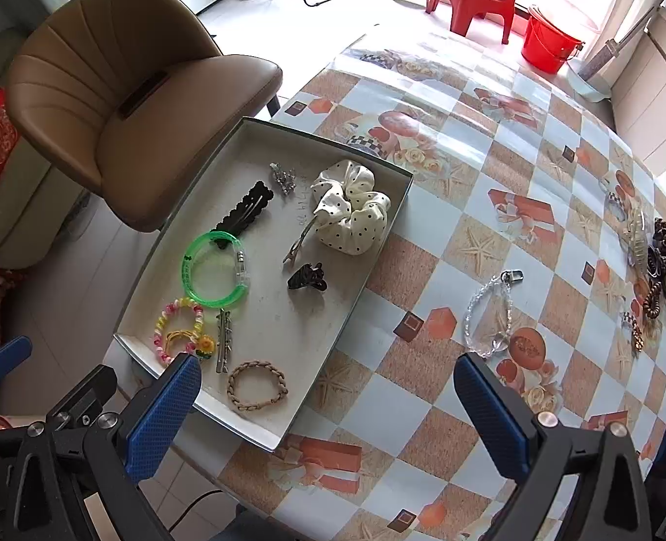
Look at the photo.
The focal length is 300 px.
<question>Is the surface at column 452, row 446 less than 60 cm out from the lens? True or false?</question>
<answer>true</answer>
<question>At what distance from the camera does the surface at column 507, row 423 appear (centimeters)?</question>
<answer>about 7 cm</answer>
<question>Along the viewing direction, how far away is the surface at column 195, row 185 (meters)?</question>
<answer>about 0.30 m</answer>
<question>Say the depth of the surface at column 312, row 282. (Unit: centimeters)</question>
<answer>about 27 cm</answer>
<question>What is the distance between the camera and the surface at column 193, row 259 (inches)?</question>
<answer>about 12 in</answer>
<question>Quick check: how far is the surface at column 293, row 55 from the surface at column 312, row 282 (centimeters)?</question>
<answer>about 140 cm</answer>
